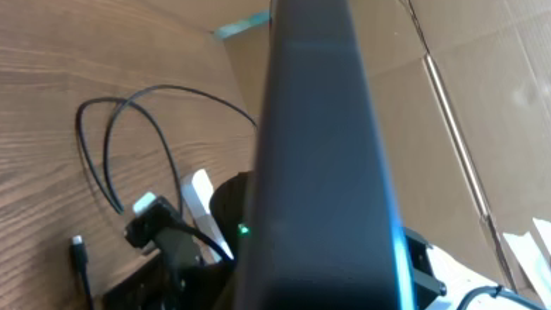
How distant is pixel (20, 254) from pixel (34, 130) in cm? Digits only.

12.0

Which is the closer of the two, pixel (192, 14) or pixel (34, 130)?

pixel (34, 130)

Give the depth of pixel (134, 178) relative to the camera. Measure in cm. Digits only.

56.4

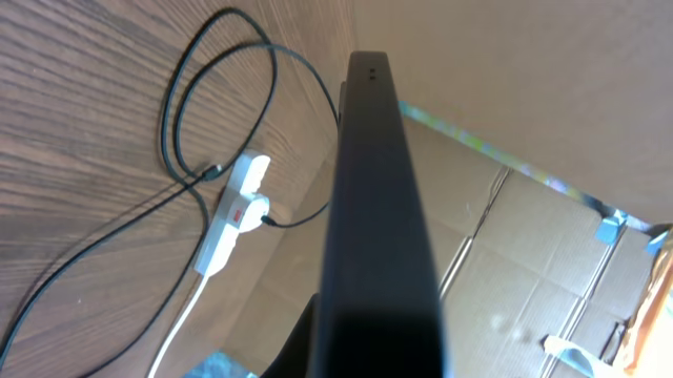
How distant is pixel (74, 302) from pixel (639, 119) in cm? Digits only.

73.1

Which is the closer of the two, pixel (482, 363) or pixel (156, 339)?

pixel (156, 339)

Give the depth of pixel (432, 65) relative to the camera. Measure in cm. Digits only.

64.1

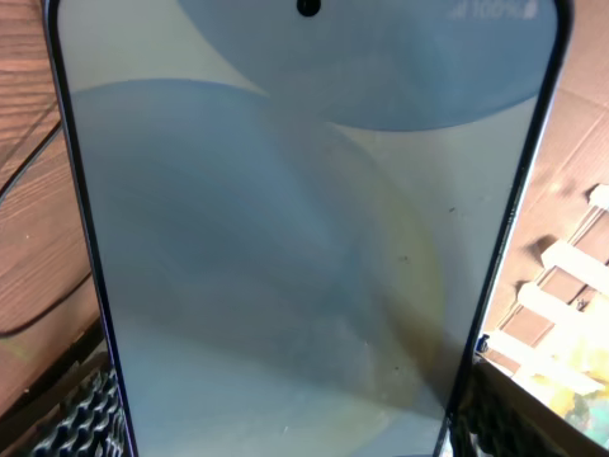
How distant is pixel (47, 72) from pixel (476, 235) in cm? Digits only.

28.5

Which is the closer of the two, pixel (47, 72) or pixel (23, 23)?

pixel (23, 23)

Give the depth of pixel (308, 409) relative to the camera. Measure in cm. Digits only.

9.2

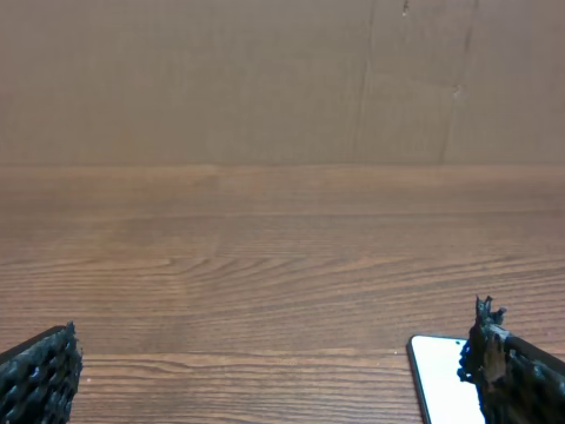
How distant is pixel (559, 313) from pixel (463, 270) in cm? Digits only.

8.5

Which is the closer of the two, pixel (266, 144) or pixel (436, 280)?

pixel (436, 280)

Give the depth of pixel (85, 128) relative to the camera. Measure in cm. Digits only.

58.6

